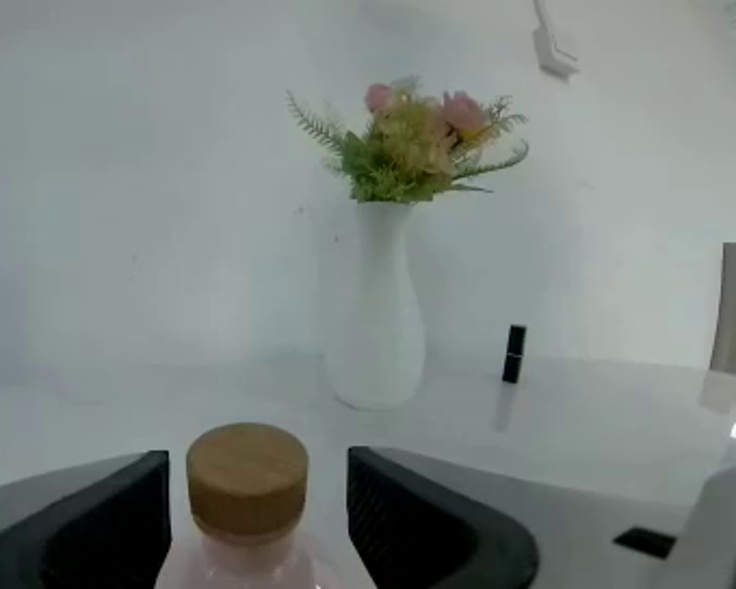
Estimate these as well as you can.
Judging by depth only, is the spot at pixel (496, 312) nearer to the viewer than the spot at pixel (278, 406)? Write 1 for yes and 0 for no.
0

How far back is the spot at pixel (447, 401) relative to the spot at pixel (460, 105), as seen by the camera? [cm] No need to be exact. Leave out the unit.
9

Find out if the spot at pixel (503, 70) is farther than 30 cm from the camera
Write 1 for yes and 0 for no.
1

What depth would a depth sensor at the camera report for the spot at pixel (156, 332)? [cm] No need to be exact. Leave out the unit.
38

How far away does the spot at pixel (167, 178) sit from the point where this was shot? [cm] No need to be exact. Leave out the unit.
37

